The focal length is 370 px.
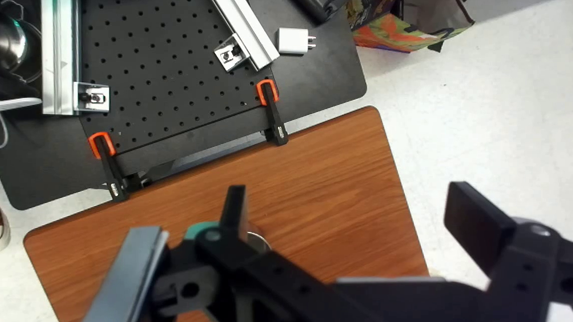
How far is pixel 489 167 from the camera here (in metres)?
1.511

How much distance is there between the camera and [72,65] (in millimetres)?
520

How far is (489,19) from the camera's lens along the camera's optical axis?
1.445 metres

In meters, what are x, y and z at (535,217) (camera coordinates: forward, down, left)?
(1.578, 0.239, -1.058)

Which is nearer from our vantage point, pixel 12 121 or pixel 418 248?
pixel 12 121

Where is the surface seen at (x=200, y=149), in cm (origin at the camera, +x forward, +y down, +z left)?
(59.4, -1.8, 13.9)

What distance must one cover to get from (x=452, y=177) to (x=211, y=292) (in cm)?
153.8

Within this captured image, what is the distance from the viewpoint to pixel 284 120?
610 millimetres

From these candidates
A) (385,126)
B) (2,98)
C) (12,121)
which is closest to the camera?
(2,98)

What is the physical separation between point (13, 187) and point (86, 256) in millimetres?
151

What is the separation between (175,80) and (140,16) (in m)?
0.105

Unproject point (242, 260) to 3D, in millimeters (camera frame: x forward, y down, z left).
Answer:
(97, 26, 11)

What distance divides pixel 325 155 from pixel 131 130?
12.17 inches

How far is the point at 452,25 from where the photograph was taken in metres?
1.065

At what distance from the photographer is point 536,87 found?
1.512 meters

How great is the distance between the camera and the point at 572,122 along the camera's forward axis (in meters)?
1.559

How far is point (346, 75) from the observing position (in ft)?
2.025

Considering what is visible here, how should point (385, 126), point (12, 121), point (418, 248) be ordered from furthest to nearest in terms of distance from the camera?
1. point (385, 126)
2. point (418, 248)
3. point (12, 121)

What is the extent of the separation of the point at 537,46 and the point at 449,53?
39.3 cm

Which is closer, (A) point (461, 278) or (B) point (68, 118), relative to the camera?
(B) point (68, 118)

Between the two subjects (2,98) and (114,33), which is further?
(114,33)

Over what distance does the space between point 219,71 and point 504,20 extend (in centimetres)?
137.3

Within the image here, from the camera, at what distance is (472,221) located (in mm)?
141
